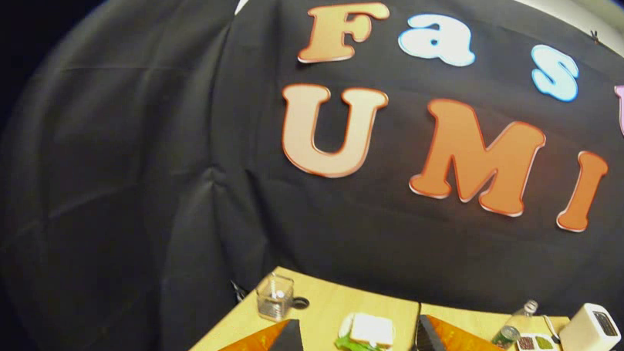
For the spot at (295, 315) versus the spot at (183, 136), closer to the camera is the spot at (295, 315).
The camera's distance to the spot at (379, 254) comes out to 69.7 cm.
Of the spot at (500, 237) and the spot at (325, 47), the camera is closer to the spot at (500, 237).
